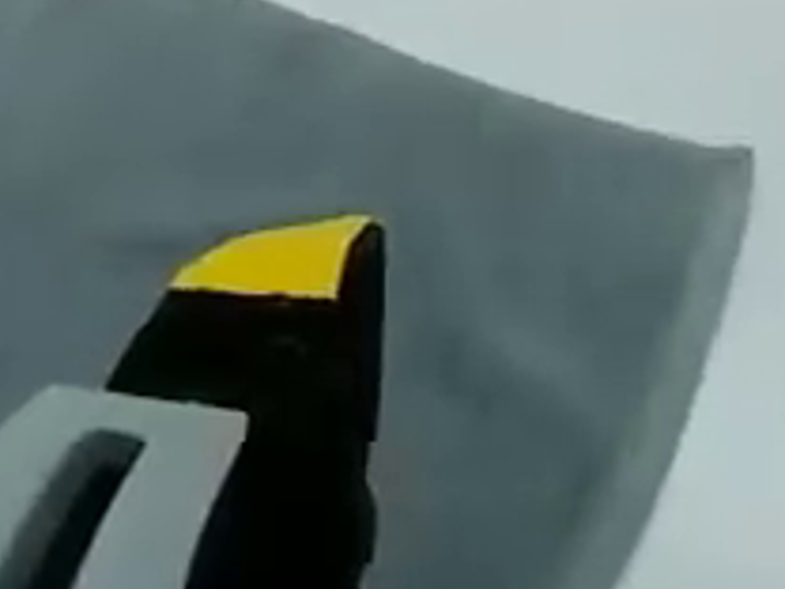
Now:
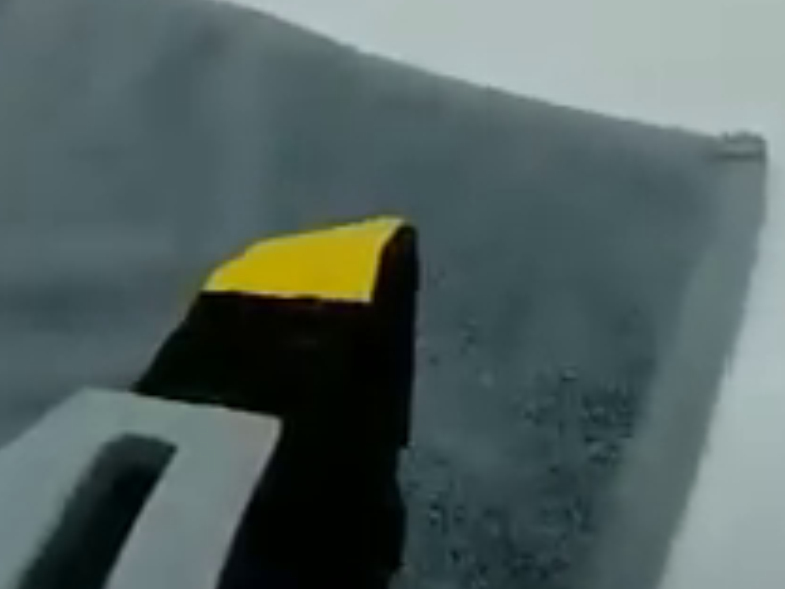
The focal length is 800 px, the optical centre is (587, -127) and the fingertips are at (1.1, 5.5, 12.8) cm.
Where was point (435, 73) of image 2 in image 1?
[481, 82]
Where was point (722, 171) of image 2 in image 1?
[714, 179]
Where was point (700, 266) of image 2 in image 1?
[690, 262]
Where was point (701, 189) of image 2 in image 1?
[695, 193]
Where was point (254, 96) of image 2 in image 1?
[325, 93]
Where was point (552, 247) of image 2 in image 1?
[566, 238]
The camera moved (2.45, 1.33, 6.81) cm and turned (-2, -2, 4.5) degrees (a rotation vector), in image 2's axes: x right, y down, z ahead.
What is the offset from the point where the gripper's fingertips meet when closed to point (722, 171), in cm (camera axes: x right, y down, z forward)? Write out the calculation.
Match in image 1: (714, 179)
Lens distortion: too large to triangulate
Estimated depth ≈ 19.1 cm
Right of the camera ≈ 3.4 cm
Down from the camera ≈ 7.6 cm
Offset = (right, down, depth) − fingertips = (3.4, 7.6, 19.1) − (1.1, 5.5, 12.8) = (2.3, 2.1, 6.3) cm
Between the fingers? no
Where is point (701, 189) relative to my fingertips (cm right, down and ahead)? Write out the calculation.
Match in image 1: (695, 193)
Lens distortion: too large to triangulate
Estimated depth ≈ 18.8 cm
Right of the camera ≈ 2.9 cm
Down from the camera ≈ 7.9 cm
Offset = (right, down, depth) − fingertips = (2.9, 7.9, 18.8) − (1.1, 5.5, 12.8) = (1.8, 2.4, 6.0) cm
Between the fingers? no
